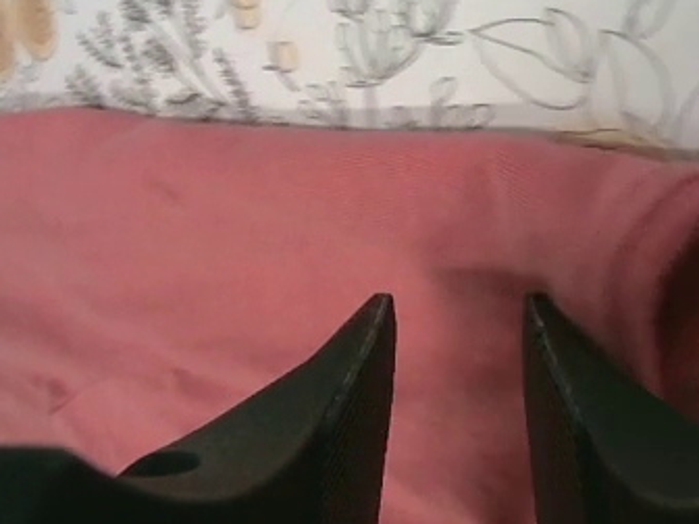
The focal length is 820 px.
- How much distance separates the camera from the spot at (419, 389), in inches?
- 7.1 in
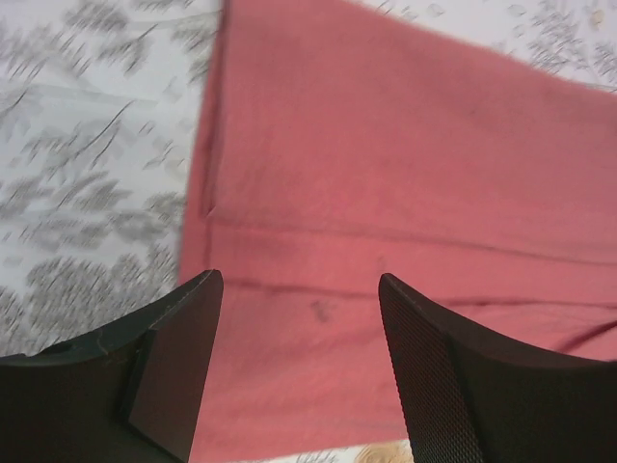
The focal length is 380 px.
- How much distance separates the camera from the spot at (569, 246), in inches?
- 10.7 in
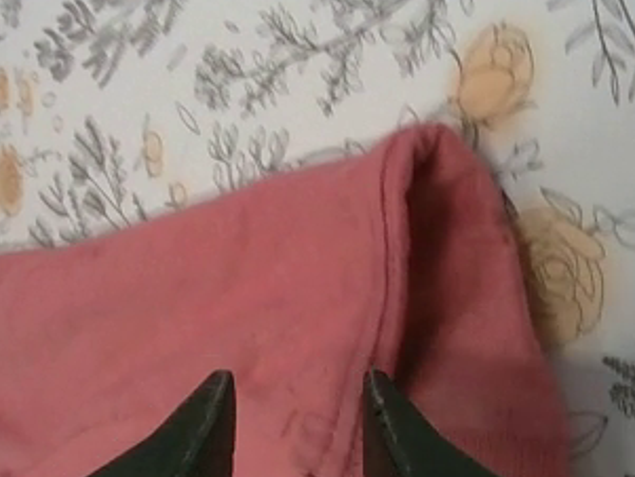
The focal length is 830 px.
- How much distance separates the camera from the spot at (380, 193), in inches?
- 6.6 in
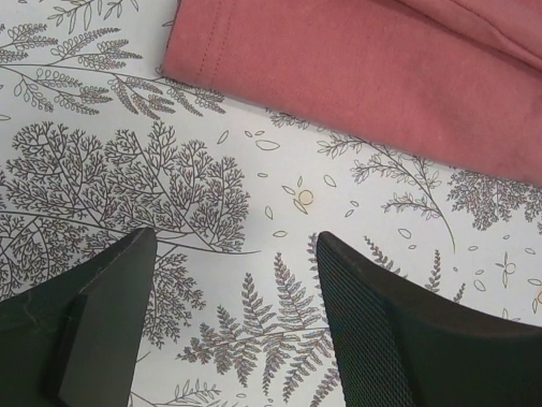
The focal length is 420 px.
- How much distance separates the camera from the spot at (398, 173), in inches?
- 8.5 in
